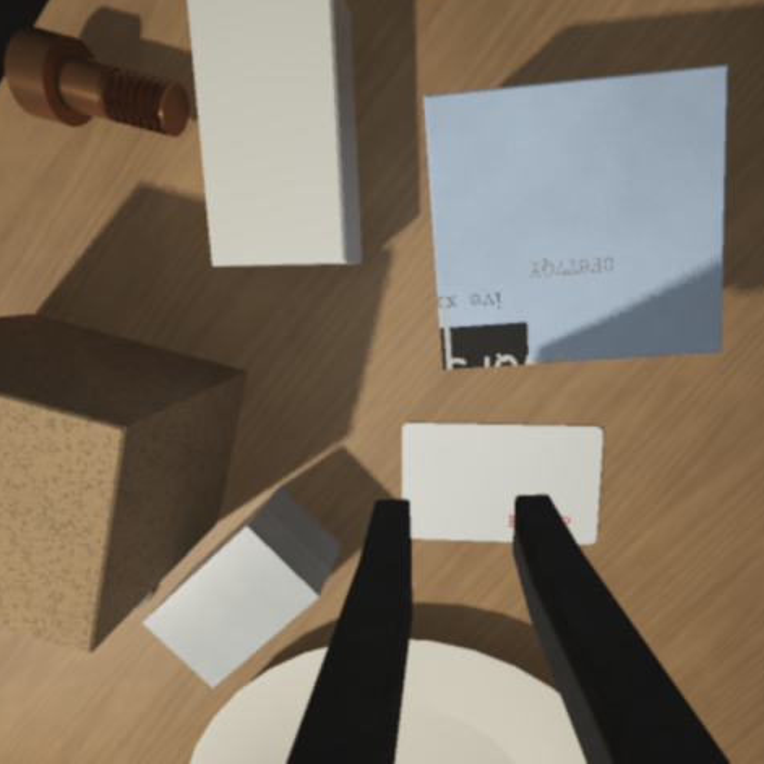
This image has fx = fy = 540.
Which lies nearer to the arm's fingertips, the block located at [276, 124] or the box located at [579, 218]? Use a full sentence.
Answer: Between the block located at [276, 124] and the box located at [579, 218], my fingertips are closest to the box.
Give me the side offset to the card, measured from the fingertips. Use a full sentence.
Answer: The lateral move that lines the hand up with the card is 2.5 centimetres to the right.
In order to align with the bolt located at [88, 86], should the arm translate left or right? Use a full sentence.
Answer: Relative to the gripper, the bolt located at [88, 86] is on the left.
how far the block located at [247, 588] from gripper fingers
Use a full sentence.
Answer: Distance from the claw tips to the block located at [247, 588] is estimated at 12.3 centimetres.
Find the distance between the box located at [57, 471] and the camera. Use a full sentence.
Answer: The distance from the camera to the box located at [57, 471] comes out to 15.4 centimetres.
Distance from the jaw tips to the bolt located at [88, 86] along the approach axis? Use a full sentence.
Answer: The bolt located at [88, 86] lies ahead of the gripper tips, along the gripper axis, by 11.6 centimetres.
